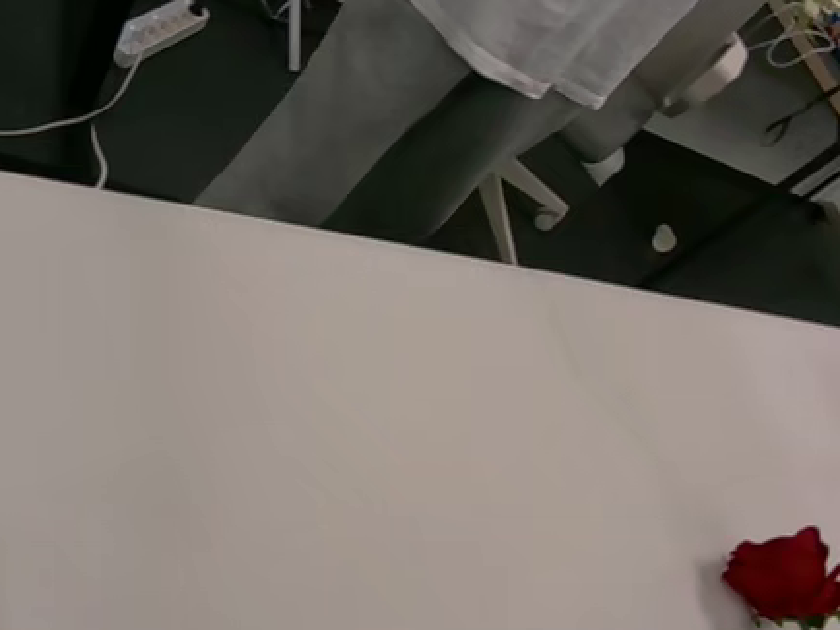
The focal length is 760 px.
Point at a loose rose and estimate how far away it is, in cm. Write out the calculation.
Position in the image: (788, 578)
Opposite edges: (782, 537), (782, 621)
Size in the image = 621 - 537 = 84 px
Real size ≈ 6.3 cm
Distance = focal length * real size / size in the image = 760 * 6.3 / 84 = 57.0 cm
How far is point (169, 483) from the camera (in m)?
0.396
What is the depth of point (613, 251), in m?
2.317
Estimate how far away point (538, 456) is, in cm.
56.4
